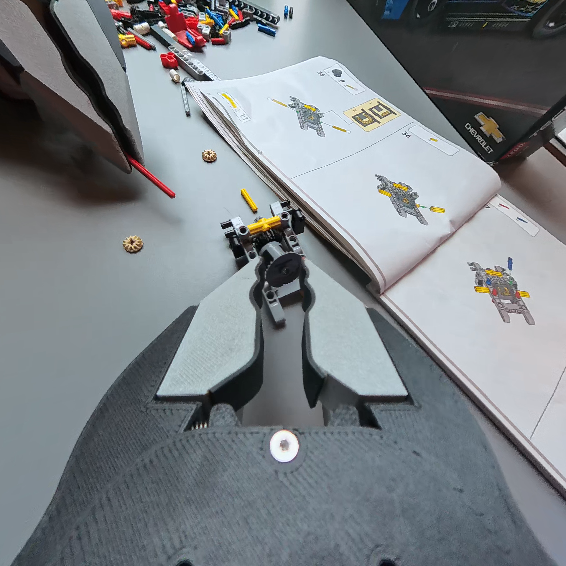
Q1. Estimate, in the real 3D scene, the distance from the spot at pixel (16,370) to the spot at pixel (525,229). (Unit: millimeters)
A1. Looks like 408 millimeters.

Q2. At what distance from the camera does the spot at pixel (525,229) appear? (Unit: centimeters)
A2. About 22.9 centimeters from the camera.

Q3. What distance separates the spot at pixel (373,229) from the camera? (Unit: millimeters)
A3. 188 millimeters or so.

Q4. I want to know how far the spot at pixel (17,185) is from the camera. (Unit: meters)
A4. Close to 0.179 meters.

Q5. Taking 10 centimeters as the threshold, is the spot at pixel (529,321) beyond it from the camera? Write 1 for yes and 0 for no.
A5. 1

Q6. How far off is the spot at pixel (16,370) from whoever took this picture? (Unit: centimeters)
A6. Estimated at 13.4 centimeters.

